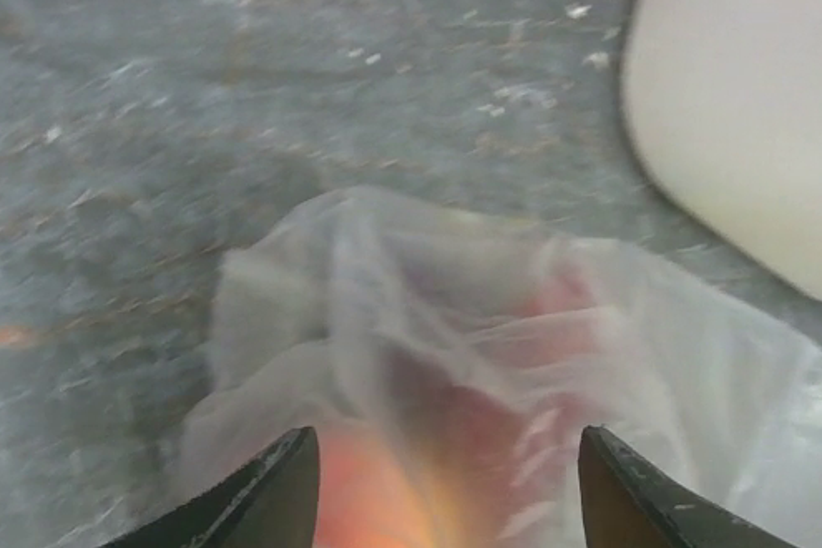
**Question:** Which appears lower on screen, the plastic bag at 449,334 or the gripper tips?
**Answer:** The gripper tips are lower in the photo.

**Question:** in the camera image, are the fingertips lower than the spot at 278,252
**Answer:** Yes.

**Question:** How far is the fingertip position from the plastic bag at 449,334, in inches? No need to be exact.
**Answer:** Estimated at 6in.

